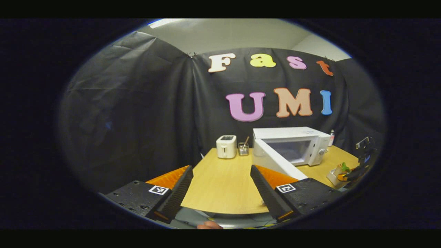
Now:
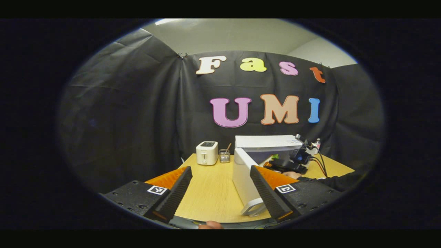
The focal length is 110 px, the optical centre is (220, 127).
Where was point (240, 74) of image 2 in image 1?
[252, 70]
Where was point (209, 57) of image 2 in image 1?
[218, 55]
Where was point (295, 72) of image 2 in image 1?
[304, 66]
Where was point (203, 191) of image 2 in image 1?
[225, 183]
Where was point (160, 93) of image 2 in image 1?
[176, 92]
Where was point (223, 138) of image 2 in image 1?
[241, 131]
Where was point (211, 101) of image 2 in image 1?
[227, 97]
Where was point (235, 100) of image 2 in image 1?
[250, 94]
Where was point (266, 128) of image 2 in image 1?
[282, 121]
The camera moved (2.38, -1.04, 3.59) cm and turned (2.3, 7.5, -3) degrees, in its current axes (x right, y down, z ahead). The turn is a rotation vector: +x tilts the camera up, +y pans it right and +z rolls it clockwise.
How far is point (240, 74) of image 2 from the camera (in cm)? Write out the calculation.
In image 1: (252, 70)
Lens distortion: too large to triangulate
Depth by eye ≈ 75.4 cm
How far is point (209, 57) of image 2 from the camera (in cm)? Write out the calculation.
In image 1: (218, 55)
Lens distortion: too large to triangulate
Depth by eye ≈ 73.2 cm
